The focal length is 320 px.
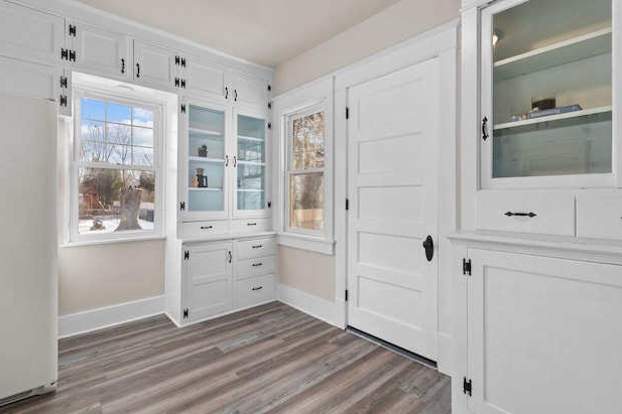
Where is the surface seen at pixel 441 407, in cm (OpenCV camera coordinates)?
(77, 119, 191)

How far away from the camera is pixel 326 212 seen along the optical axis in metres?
3.22

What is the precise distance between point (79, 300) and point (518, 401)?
11.2 feet

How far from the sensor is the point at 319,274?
3337mm

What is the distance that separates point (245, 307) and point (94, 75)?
8.65ft

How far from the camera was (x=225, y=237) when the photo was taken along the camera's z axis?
11.2ft

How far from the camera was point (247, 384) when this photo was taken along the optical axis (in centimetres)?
216

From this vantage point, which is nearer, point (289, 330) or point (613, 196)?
point (613, 196)

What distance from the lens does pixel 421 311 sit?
8.06 ft

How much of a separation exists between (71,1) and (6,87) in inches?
33.6

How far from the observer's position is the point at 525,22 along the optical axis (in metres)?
1.60

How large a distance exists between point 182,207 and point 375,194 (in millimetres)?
1919

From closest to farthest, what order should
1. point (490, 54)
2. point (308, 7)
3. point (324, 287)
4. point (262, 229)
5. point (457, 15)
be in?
point (490, 54) → point (457, 15) → point (308, 7) → point (324, 287) → point (262, 229)

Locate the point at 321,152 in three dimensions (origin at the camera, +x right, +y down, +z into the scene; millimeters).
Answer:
(107, -570, 3369)

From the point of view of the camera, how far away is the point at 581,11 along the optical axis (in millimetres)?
1449

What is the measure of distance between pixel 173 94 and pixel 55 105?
131cm

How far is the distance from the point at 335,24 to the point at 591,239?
255 centimetres

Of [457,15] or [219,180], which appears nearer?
[457,15]

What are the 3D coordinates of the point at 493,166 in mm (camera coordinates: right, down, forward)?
(936, -207, 1645)

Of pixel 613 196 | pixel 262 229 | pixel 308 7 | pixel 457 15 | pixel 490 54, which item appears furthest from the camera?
pixel 262 229

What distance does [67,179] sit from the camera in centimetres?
292

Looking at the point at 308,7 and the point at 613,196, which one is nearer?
the point at 613,196

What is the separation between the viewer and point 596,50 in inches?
54.7
